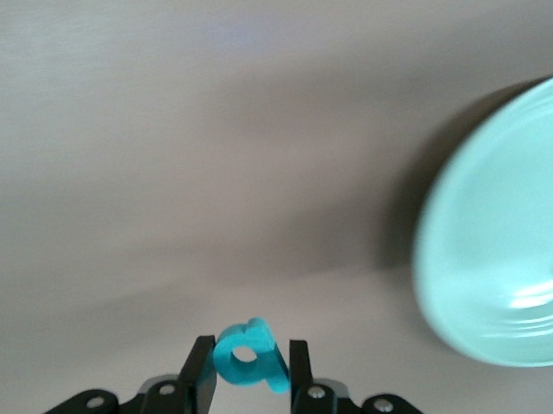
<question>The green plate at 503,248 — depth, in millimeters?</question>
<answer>253 millimeters.</answer>
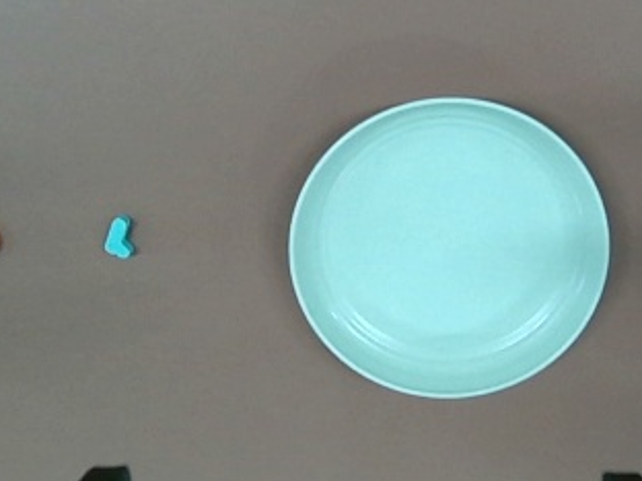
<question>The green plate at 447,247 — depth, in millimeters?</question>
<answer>512 millimeters.</answer>
